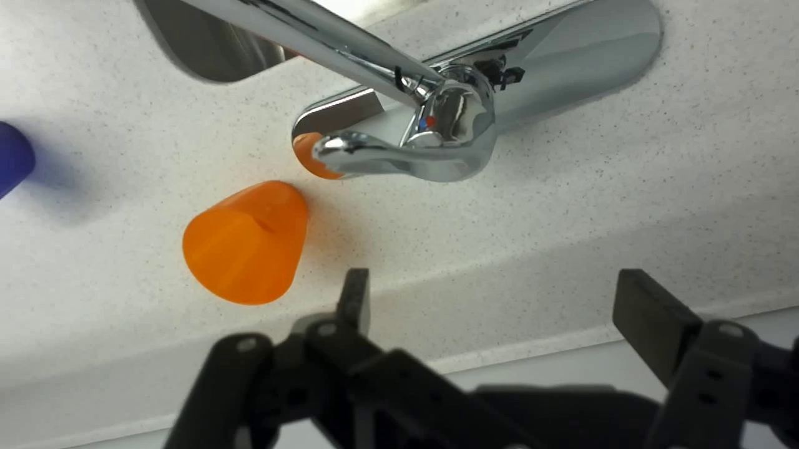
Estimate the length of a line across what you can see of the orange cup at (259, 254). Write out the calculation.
Actual size: about 7.5 cm
Edges: (226, 198), (283, 294)
Size in pixels = sqrt((283 - 226)^2 + (294 - 198)^2) = 112 px
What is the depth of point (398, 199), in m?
0.359
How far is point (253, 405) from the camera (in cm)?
9.2
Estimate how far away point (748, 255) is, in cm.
30.1
